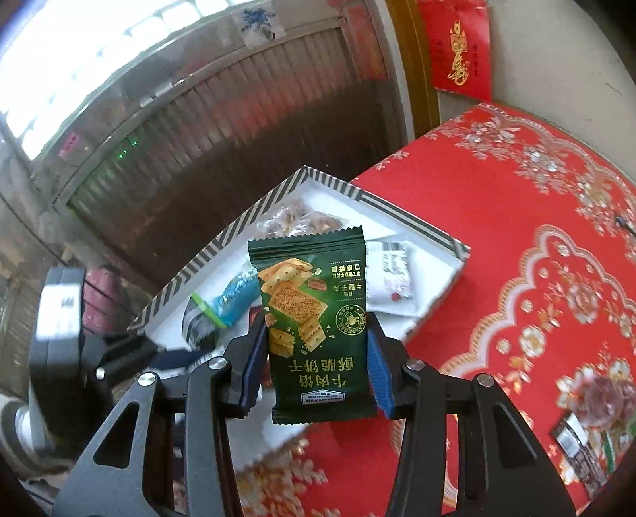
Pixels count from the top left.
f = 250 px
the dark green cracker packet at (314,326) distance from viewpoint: 102mm
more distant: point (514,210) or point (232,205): Point (232,205)
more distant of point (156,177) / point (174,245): Point (174,245)
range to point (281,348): 103mm
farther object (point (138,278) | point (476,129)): Point (138,278)
